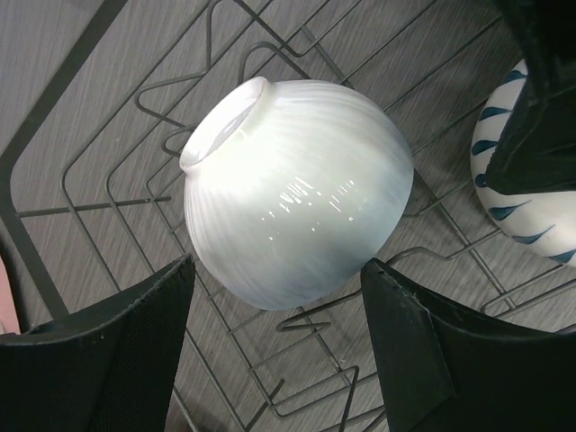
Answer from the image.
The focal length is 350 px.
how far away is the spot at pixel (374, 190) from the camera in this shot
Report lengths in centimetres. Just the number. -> 13.0
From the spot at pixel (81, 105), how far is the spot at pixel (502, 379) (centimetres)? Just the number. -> 37.9
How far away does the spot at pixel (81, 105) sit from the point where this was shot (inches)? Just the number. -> 12.9
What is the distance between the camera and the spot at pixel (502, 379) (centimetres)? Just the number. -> 5.7
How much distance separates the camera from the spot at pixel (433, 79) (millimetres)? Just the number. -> 211
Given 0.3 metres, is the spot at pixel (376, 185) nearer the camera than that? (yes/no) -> yes
